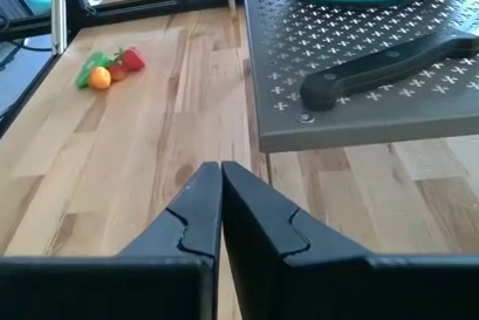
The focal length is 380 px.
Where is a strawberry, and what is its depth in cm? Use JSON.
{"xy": [132, 62], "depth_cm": 55.5}
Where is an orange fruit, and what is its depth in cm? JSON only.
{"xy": [100, 80], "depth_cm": 52.6}
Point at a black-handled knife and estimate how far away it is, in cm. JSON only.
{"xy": [385, 67], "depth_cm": 19.5}
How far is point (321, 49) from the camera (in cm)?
24.4
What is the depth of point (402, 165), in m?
0.33
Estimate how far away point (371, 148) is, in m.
0.35
